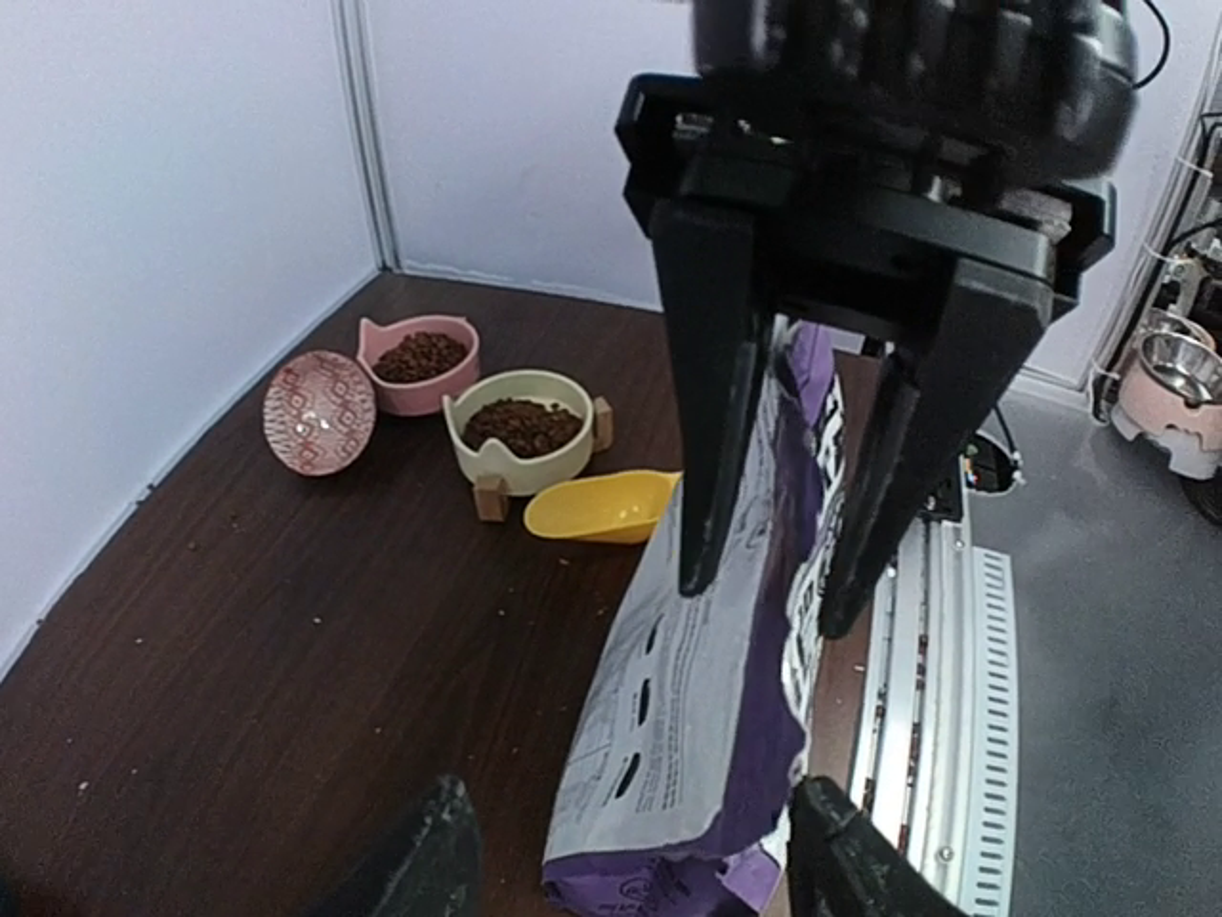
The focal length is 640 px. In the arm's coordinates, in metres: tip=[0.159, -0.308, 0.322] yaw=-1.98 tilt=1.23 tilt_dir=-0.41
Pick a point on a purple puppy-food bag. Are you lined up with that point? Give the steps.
Purple puppy-food bag: at (652, 791)
Where the gripper would land, going straight down: below the image
Error right in the image ≈ 0.005 m
Error up in the image ≈ 0.031 m
Image right, in the arm's axes = (cos(yaw), sin(yaw)) = (cos(-1.98), sin(-1.98)) = (-0.398, -0.917)
Image up, in the arm's axes = (-sin(yaw), cos(yaw)) = (0.917, -0.398)
Move = error right · image right + error up · image up = 0.005 · (-0.398, -0.917) + 0.031 · (0.917, -0.398) = (0.026, -0.017) m
Goal = tip + move = (0.159, -0.308) + (0.026, -0.017) = (0.185, -0.325) m
Distance to move = √(0.026² + (-0.017)²) = 0.031 m
Lined up (within 0.02 m)? 0.031 ≥ 0.02, so no
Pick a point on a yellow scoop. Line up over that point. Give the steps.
Yellow scoop: at (613, 507)
Where the gripper would land, going straight down: below the image
Error right in the image ≈ -0.015 m
Error up in the image ≈ 0.309 m
Image right, in the arm's axes = (cos(yaw), sin(yaw)) = (cos(-1.98), sin(-1.98)) = (-0.398, -0.917)
Image up, in the arm's axes = (-sin(yaw), cos(yaw)) = (0.917, -0.398)
Move = error right · image right + error up · image up = -0.015 · (-0.398, -0.917) + 0.309 · (0.917, -0.398) = (0.289, -0.109) m
Goal = tip + move = (0.159, -0.308) + (0.289, -0.109) = (0.448, -0.417) m
Distance to move = √(0.289² + (-0.109)²) = 0.309 m
Already lined up (within 0.02 m)? 0.309 ≥ 0.02, so no
